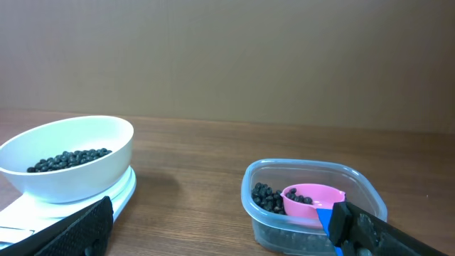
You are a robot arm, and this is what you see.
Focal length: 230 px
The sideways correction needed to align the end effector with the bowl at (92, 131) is 0.231 metres left.
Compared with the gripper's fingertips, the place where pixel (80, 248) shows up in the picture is lower.
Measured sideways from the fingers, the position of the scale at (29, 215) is 0.256 metres left.
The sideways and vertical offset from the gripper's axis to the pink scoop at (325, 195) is 0.134 metres right and 0.140 metres down.
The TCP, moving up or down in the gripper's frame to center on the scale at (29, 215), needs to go 0.158 metres down.
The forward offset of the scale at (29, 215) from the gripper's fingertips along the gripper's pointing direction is 0.150 metres.
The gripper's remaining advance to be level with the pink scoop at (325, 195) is 0.172 metres.
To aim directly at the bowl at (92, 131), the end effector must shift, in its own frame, down.
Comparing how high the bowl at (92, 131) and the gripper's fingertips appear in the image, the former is higher.
